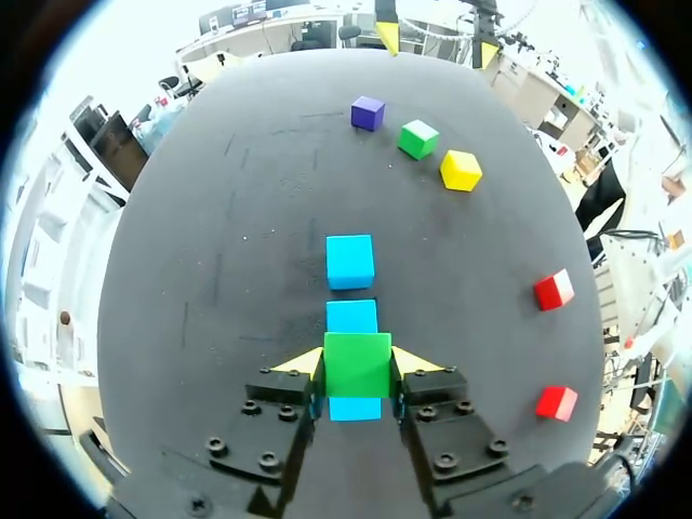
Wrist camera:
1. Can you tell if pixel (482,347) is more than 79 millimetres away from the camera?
Yes
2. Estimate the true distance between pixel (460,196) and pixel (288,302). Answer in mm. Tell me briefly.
As the crow flies, pixel (460,196) to pixel (288,302) is 193 millimetres.
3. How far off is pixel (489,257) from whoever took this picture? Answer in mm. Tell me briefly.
Pixel (489,257) appears at a camera distance of 188 millimetres.
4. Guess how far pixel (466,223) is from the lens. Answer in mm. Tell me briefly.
In this image, the depth of pixel (466,223) is roughly 200 millimetres.
